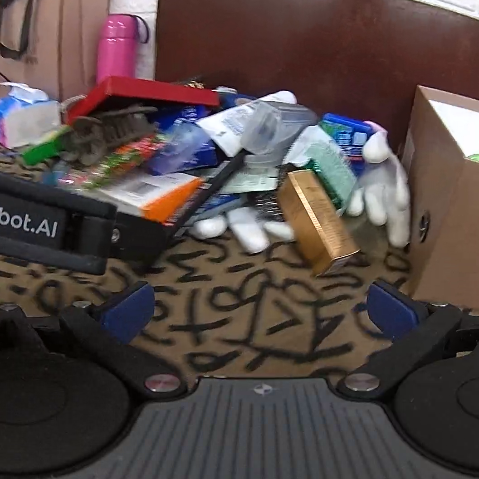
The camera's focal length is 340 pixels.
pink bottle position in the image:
116,47
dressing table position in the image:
no dressing table visible
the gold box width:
3.7 centimetres
